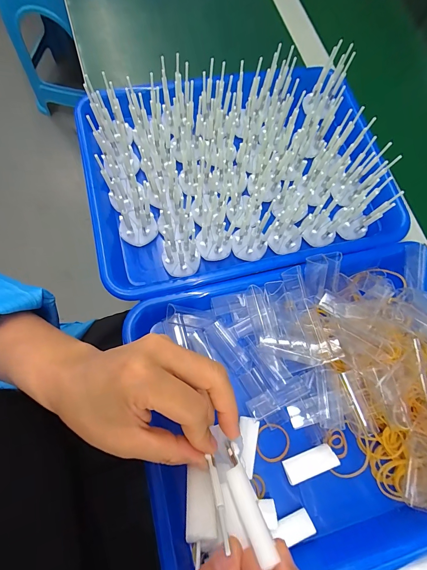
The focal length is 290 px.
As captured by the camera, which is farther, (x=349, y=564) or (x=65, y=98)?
(x=65, y=98)

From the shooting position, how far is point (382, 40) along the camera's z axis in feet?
3.77

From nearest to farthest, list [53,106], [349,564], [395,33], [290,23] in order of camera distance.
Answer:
[349,564] < [290,23] < [395,33] < [53,106]

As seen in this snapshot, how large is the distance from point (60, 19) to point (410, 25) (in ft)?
4.28

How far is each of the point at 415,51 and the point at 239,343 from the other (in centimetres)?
162.8

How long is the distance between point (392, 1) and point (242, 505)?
5.217 ft

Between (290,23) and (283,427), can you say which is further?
(290,23)

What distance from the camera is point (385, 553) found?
0.22 m

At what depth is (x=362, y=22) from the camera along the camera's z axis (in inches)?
42.14

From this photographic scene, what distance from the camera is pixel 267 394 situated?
0.835ft

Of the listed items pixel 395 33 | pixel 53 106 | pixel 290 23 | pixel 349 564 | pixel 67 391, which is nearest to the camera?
pixel 67 391

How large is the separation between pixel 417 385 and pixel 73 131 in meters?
1.60

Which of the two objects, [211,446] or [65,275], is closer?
[211,446]

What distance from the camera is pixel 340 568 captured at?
219mm

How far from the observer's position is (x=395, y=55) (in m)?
1.22

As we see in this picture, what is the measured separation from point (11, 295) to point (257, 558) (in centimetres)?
24.5

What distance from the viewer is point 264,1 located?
0.55 meters

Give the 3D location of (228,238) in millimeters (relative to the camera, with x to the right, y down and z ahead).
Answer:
(15, -47, 291)

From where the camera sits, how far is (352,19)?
3.369 feet

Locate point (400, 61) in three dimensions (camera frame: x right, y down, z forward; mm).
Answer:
(817, -976, 1254)

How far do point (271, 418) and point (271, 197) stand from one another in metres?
0.23

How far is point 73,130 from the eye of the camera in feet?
4.38

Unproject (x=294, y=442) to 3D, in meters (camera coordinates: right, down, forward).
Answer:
(0.074, 0.144, 0.262)
